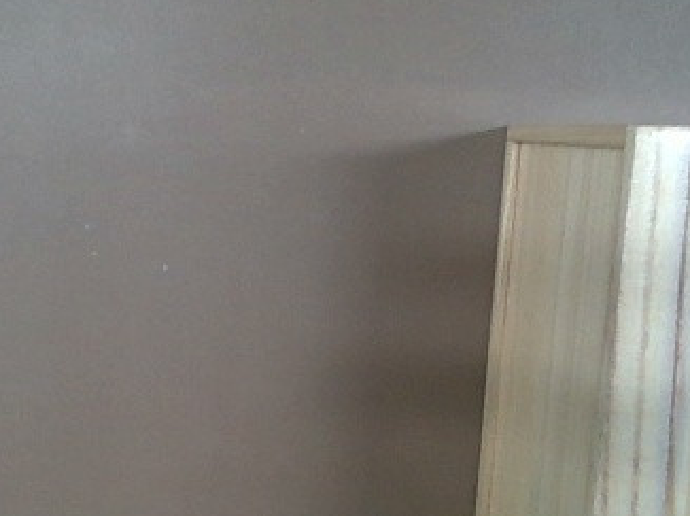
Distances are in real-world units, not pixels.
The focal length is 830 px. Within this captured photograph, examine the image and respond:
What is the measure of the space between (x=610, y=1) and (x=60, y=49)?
15.64 inches

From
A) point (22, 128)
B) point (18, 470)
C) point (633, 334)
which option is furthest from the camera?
point (18, 470)

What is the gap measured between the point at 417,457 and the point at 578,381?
21.7 centimetres

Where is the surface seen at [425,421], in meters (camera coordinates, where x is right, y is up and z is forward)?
(0.062, -0.128, 0.653)

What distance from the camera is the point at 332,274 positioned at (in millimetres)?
628

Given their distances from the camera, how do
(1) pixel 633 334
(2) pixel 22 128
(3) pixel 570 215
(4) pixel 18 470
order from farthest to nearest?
(4) pixel 18 470, (2) pixel 22 128, (3) pixel 570 215, (1) pixel 633 334

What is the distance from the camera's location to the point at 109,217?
606 millimetres

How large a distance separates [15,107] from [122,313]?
173 millimetres

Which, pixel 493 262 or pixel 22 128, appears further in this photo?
pixel 493 262

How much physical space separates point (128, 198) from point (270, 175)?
0.354ft

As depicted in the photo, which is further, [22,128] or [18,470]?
[18,470]

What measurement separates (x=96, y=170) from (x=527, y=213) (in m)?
0.311

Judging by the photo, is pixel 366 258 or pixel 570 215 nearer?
pixel 570 215

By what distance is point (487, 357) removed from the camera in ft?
2.133

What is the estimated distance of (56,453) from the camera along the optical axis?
62.9 centimetres

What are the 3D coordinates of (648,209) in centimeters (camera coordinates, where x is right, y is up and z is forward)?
(14.6, 2.3, 42.0)

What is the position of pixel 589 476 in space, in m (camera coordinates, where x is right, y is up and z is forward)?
(0.128, -0.116, 0.449)

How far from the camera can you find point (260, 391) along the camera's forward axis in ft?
2.090

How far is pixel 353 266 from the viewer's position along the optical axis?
24.77 inches

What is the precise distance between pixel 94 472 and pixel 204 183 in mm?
247

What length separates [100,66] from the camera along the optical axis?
58.9 cm

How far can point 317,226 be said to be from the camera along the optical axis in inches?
24.49

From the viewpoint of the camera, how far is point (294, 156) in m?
0.612
